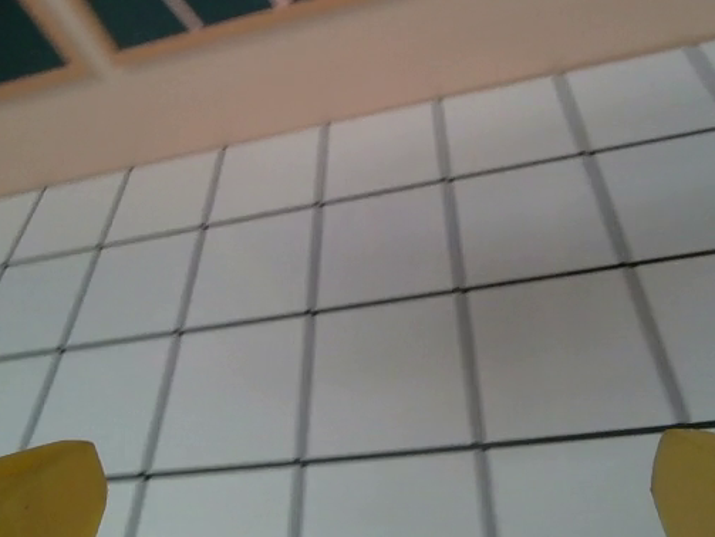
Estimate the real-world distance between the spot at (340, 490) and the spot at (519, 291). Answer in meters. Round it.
approximately 0.16 meters
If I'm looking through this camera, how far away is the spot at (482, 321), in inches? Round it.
approximately 13 inches
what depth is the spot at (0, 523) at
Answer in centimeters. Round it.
approximately 7 centimeters
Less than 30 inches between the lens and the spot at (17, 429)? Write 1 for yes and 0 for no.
1
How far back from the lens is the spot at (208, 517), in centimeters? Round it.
approximately 31 centimeters
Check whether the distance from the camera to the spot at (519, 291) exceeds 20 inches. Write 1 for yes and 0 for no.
0
